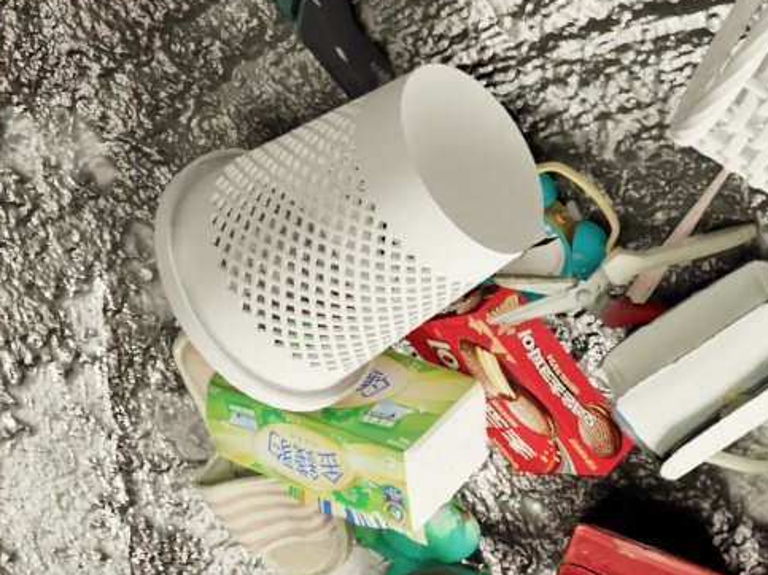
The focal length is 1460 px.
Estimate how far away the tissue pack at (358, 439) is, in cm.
111.5
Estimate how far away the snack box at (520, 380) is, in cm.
107.9
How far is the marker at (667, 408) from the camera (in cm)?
111.2
